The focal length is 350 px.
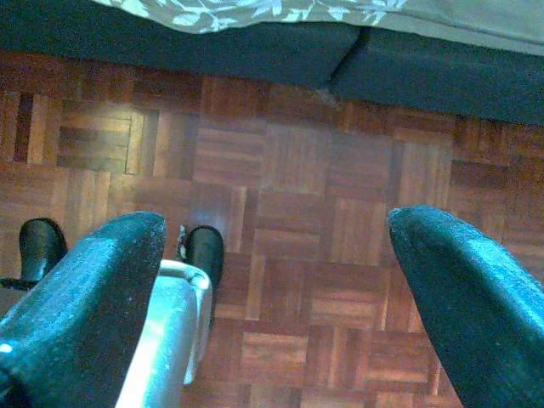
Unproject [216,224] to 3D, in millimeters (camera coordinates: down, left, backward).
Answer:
(47, 108, -671)

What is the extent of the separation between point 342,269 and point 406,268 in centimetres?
62.6

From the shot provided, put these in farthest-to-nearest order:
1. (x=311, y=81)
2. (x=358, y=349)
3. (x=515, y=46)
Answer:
(x=358, y=349)
(x=311, y=81)
(x=515, y=46)

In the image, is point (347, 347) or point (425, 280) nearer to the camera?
point (425, 280)

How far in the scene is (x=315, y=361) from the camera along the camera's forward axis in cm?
69.6

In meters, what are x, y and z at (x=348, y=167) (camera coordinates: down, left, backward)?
(-0.068, -0.156, -0.697)

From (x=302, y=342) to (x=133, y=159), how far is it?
1.604ft

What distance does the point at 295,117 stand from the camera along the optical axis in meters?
0.682

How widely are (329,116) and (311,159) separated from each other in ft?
0.304

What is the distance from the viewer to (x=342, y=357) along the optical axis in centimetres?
70.1

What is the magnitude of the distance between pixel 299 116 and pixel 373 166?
18.1 centimetres

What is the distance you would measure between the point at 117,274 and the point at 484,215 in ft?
2.688

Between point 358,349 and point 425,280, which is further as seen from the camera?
point 358,349

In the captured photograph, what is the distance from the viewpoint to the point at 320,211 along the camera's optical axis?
69.2 centimetres

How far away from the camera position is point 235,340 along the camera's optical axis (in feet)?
2.229

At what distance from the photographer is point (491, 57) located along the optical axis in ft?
1.503

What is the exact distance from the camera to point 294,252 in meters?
0.688

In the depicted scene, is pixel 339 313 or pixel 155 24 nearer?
pixel 155 24

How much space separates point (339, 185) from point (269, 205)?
147mm

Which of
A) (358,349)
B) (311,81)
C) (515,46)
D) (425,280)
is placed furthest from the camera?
(358,349)

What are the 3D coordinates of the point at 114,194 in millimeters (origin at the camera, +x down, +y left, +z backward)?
(-12, 298, -650)

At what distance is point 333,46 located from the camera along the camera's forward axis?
0.468 m

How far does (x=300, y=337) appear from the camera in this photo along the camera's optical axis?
69.2cm
